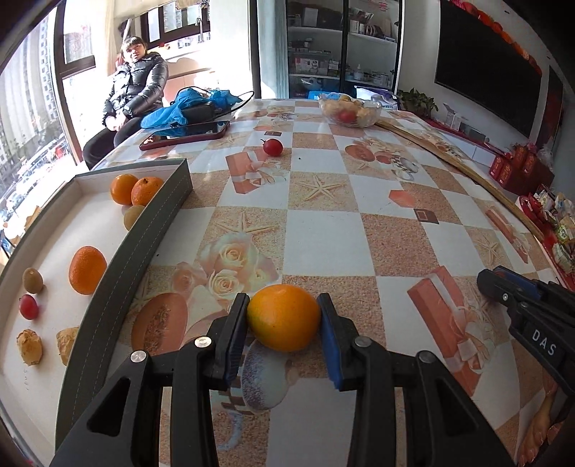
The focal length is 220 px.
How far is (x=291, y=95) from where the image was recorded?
149.6 cm

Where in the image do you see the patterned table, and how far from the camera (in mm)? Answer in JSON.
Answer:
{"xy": [323, 237], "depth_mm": 163}

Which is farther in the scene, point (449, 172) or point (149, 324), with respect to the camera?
point (449, 172)

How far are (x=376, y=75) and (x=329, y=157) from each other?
1.825 m

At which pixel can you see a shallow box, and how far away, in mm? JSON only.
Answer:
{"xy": [118, 273], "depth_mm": 112}

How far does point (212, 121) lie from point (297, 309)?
0.382m

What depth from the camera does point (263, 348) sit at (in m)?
0.109

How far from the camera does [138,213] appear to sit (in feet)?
0.498

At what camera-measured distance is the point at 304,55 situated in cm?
124.5

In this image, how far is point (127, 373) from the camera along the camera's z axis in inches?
2.07

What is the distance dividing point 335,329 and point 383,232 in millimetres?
111

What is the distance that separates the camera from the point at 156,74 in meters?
0.911

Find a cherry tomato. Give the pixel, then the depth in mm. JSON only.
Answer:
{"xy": [273, 146], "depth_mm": 241}

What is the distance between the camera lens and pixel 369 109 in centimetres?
31.0

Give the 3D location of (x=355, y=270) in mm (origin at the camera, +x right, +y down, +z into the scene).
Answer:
(49, 17, 142)

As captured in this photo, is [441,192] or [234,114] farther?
[234,114]

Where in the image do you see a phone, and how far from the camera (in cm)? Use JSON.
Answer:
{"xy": [185, 134], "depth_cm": 31.2}

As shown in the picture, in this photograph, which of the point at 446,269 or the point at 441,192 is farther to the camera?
the point at 441,192

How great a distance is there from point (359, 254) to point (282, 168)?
0.438 ft

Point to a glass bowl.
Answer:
(350, 109)

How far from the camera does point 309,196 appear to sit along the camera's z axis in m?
0.197

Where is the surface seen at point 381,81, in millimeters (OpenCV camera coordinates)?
(825, -1361, 1320)
